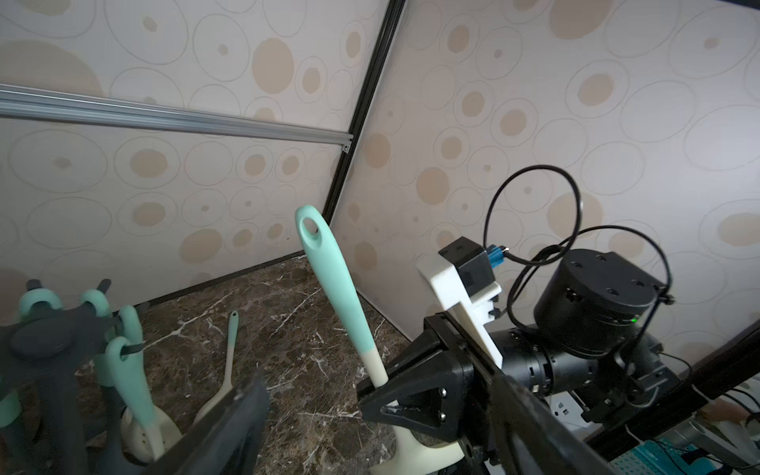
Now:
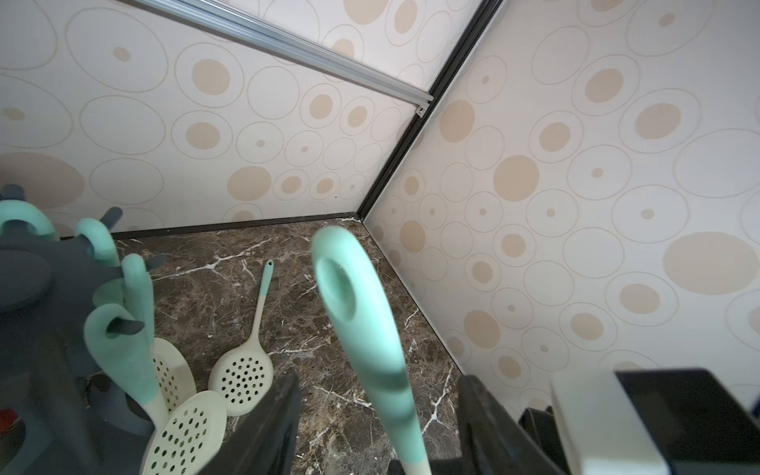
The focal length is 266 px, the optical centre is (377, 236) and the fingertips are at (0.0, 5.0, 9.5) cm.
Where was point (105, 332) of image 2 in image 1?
[119, 355]
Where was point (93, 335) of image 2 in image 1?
[112, 357]
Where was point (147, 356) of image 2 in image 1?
[145, 382]
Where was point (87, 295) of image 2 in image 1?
[100, 335]
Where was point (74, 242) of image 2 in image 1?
[80, 309]
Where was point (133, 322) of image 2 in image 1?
[135, 345]
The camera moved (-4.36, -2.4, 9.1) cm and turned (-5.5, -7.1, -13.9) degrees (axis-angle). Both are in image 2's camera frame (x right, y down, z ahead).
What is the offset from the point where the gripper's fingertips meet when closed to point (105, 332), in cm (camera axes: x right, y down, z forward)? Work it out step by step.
Same point in image 1: (119, 355)
Lens distortion: small
Without the rotation = (119, 355) rotated by (5.5, 7.1, 13.9) degrees = (167, 263)
Shift in y = 263 - 332 = -69 px
Pixels from centre = 263 - 236 = 27 px
Depth = (focal length * move down - pixels from centre * move ahead) / shift = (266 * (-2.4) - 27 * 9.1) / (-69) = (-638.4 - 245.7) / (-69) = -884.1 / (-69) = 12.8 cm
Right of the camera ≈ -13.1 cm
Down from the camera ≈ 4.3 cm
Offset = (right, down, depth) - fingertips = (-13.1, 4.3, 12.8) - (0.0, 5.0, 9.5) = (-13.1, -0.7, 3.3) cm
Between the fingers? no
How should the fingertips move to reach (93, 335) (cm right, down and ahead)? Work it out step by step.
Same point in image 1: (112, 357)
Lens distortion: small
Without the rotation = (112, 357) rotated by (5.5, 7.1, 13.9) degrees = (161, 263)
Shift in y = 263 - 335 = -72 px
Pixels from centre = 263 - 236 = 27 px
Depth = (focal length * move down - pixels from centre * move ahead) / shift = (266 * (-2.4) - 27 * 9.1) / (-72) = (-638.4 - 245.7) / (-72) = -884.1 / (-72) = 12.3 cm
Right of the camera ≈ -13.2 cm
Down from the camera ≈ 4.3 cm
Offset = (right, down, depth) - fingertips = (-13.2, 4.3, 12.3) - (0.0, 5.0, 9.5) = (-13.2, -0.7, 2.8) cm
Between the fingers? no
